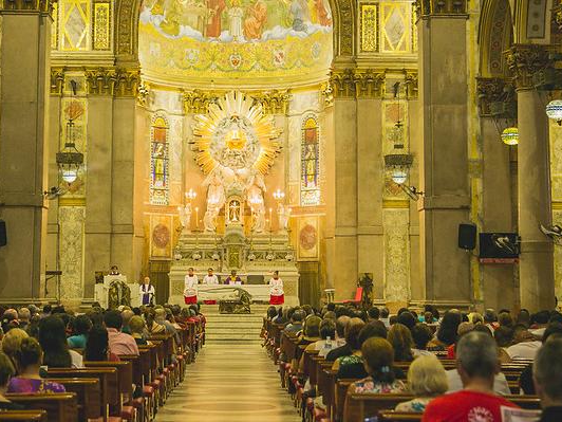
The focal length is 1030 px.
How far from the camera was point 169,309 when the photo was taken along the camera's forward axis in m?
26.5

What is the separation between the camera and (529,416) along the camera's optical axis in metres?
5.62

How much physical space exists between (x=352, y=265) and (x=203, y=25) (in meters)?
16.2

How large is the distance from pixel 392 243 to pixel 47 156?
15023 mm

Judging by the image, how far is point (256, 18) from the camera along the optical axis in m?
47.7

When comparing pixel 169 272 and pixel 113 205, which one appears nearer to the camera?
pixel 113 205

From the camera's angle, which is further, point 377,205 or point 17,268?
point 377,205

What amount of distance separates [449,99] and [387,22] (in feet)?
37.3

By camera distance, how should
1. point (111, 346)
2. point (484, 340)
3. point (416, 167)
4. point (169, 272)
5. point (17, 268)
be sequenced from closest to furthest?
point (484, 340), point (111, 346), point (17, 268), point (416, 167), point (169, 272)

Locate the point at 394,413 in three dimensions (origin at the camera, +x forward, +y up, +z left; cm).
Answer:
(709, -138, -78)

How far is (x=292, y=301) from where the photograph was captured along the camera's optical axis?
40907 mm

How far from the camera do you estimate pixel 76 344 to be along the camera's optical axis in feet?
45.4

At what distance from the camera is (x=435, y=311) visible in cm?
2381

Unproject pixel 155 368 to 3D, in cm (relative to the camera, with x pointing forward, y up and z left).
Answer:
(1747, -268, 213)

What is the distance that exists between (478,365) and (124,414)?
7571 mm

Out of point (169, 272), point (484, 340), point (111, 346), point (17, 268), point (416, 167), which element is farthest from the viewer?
point (169, 272)

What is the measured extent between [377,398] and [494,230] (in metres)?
18.5

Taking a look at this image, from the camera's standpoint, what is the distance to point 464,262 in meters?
25.4

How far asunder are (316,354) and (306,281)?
29.5 m

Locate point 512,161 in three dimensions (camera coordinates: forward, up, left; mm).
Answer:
(28927, 1383, -6455)

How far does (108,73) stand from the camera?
118ft

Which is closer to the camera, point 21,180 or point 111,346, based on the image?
point 111,346

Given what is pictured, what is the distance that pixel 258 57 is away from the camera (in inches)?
1870
